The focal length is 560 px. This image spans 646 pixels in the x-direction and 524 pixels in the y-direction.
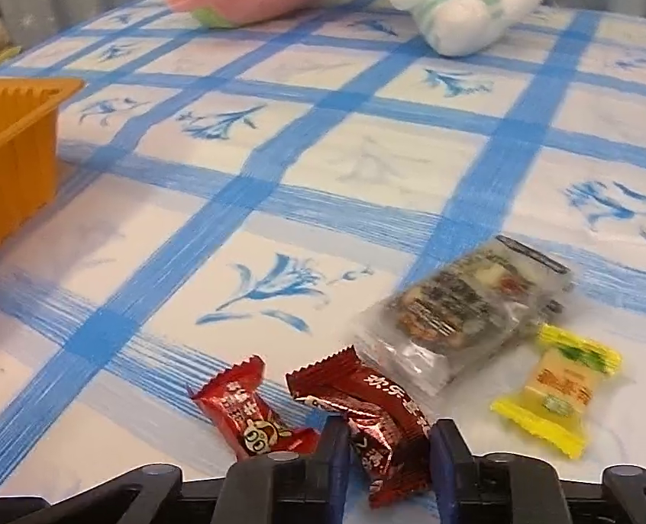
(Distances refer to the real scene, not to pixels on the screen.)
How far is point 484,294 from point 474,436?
0.165 ft

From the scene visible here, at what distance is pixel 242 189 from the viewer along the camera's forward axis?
301 millimetres

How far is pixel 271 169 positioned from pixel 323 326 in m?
0.122

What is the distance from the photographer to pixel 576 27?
0.478 m

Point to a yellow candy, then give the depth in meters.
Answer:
(560, 387), 0.171 meters

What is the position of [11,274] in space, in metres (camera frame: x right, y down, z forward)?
(-0.168, 0.004, 0.274)

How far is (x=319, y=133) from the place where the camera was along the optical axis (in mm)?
336

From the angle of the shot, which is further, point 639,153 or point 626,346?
point 639,153

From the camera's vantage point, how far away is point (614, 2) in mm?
520

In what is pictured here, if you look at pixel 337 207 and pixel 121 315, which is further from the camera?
pixel 337 207

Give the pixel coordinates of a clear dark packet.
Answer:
[464,312]

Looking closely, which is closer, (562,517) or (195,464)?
(562,517)

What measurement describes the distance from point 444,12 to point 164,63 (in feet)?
0.826

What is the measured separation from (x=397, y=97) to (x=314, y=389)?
0.264 metres

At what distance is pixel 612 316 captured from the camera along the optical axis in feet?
0.663

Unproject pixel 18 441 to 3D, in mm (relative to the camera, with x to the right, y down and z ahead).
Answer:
(-120, 67, 192)

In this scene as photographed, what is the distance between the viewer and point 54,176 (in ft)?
1.054

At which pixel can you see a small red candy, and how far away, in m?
(248,407), 0.157 m

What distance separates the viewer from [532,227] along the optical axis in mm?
247

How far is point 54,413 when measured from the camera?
0.202 meters

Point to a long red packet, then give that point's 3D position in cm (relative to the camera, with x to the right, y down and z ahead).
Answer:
(373, 413), at (1.2, 3.9, 14.2)
